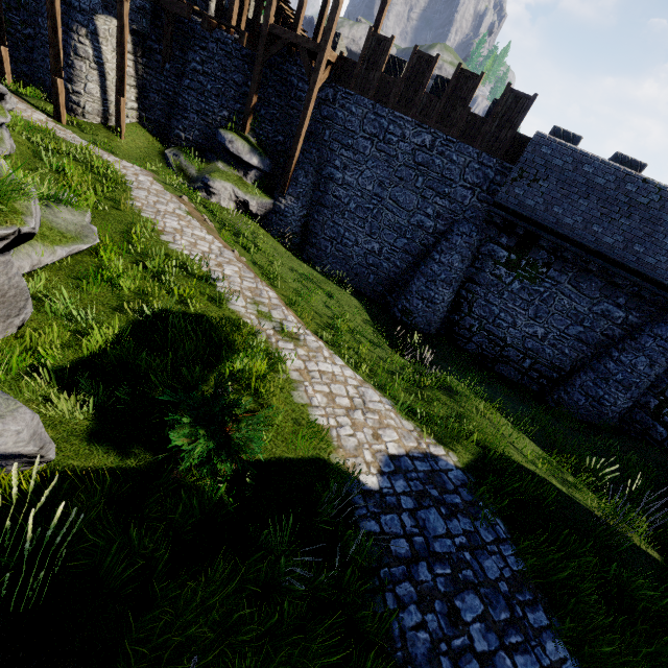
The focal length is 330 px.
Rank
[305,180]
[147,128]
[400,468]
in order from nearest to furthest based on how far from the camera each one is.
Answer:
[400,468], [305,180], [147,128]

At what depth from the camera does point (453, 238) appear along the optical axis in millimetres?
14422

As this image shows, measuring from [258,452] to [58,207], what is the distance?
7.07m

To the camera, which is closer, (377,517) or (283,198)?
(377,517)

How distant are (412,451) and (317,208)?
1415cm

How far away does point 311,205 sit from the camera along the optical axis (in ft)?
57.1

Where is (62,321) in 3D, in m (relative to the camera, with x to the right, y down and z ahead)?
(-4.61, -0.20, 5.67)

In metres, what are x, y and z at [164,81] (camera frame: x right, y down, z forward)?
(-8.47, -12.58, 16.67)

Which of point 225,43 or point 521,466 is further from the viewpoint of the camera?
point 225,43

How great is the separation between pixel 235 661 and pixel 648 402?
16.6 meters

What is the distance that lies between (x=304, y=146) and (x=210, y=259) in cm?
986

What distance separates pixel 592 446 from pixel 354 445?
9212 mm

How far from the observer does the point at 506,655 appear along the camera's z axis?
421 centimetres

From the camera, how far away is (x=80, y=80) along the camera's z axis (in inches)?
581

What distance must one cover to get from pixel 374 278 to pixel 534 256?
7.15 m

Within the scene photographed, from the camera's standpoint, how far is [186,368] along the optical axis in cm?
588

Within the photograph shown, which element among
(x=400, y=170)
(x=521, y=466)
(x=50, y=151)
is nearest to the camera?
(x=521, y=466)

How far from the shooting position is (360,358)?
9945mm

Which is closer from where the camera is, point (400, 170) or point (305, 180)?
point (400, 170)

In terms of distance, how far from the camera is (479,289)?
602 inches

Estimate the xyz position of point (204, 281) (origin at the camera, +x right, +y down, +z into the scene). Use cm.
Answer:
(-314, -127, 807)

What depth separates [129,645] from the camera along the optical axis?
2.95 m

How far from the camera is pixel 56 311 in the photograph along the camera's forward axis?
5.57 m
